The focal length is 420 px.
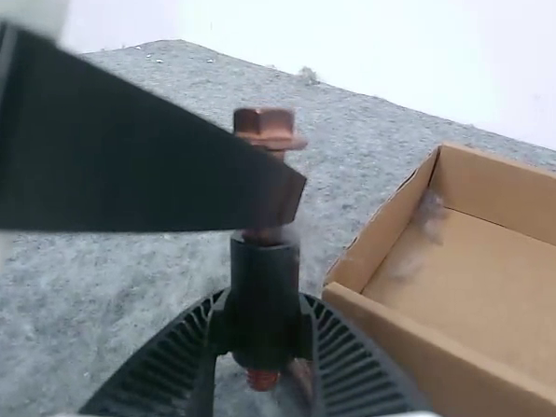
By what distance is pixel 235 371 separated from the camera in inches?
6.49

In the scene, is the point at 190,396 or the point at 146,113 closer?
the point at 146,113

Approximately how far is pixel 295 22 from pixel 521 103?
260 millimetres

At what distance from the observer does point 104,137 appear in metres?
0.05

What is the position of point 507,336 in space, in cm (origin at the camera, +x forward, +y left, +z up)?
(18.8, -10.4, -5.8)

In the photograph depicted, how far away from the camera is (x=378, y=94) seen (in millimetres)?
459

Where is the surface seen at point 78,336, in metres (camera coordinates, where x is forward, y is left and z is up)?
(0.175, 0.081, -0.052)

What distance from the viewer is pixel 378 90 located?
17.98 inches

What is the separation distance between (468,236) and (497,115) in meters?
0.20

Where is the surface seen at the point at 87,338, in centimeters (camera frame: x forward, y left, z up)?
(17.5, 7.8, -5.3)

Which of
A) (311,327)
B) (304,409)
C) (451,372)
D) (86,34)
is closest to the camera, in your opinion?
(311,327)

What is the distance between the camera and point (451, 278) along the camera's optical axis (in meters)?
0.22

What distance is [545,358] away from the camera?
0.18m

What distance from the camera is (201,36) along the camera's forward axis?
595 mm

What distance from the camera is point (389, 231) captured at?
221 millimetres

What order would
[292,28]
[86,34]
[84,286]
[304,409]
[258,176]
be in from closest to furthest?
1. [258,176]
2. [304,409]
3. [84,286]
4. [292,28]
5. [86,34]

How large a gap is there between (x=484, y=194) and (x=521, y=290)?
0.212 feet

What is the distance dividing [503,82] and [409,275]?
0.26 metres

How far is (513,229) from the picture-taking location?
255 mm

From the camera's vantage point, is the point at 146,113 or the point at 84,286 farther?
the point at 84,286

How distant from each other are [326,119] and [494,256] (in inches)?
8.36

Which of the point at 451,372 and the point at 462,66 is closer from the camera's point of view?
the point at 451,372

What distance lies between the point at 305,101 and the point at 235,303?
360mm
